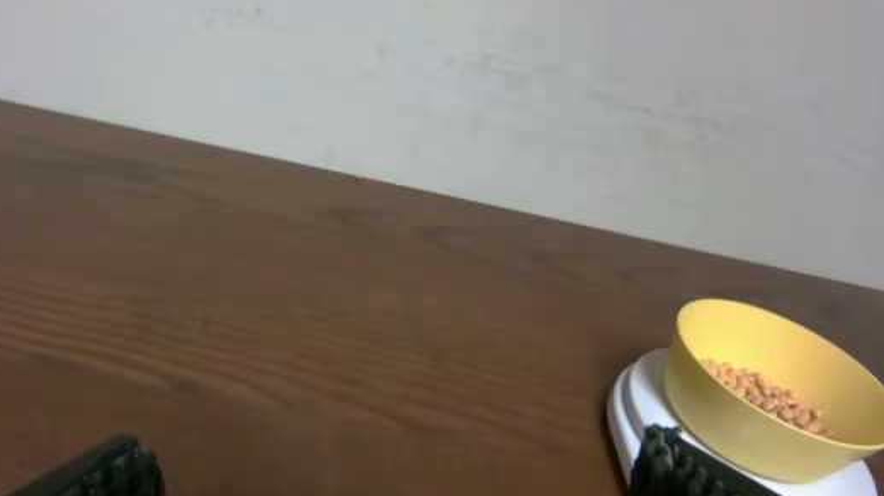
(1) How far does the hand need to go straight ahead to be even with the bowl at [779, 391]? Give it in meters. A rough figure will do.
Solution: 0.21 meters from the fingertips.
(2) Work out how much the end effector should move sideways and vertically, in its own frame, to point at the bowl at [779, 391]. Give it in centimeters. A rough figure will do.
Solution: You'd move 24 centimeters right and 14 centimeters down.
